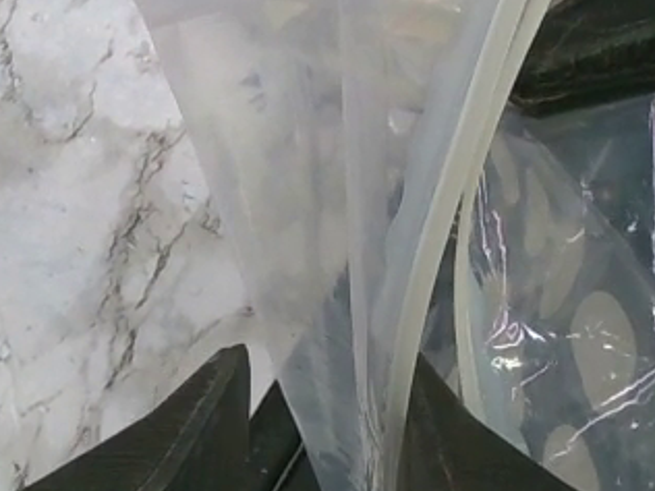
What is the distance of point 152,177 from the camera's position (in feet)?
1.32

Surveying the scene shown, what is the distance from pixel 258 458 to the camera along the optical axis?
403mm

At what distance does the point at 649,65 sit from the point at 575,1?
0.070 feet

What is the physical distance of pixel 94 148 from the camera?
0.40 metres

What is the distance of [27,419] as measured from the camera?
0.38 meters

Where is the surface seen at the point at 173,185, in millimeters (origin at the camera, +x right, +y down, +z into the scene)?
(-76, -29, 404)

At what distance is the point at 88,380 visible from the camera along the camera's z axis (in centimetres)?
38.4

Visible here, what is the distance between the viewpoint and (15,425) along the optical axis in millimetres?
374

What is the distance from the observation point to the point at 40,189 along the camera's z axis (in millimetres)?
387

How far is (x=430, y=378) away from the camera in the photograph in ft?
0.40

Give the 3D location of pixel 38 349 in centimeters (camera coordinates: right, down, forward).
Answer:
(-13.4, 4.8, 38.0)

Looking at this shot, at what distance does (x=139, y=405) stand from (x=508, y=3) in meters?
0.32

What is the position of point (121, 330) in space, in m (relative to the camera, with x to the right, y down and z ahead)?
(-0.098, 0.041, 0.390)

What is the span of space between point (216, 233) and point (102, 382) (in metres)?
0.09

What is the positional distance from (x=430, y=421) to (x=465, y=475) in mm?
18

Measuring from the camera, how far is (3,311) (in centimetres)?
37.7
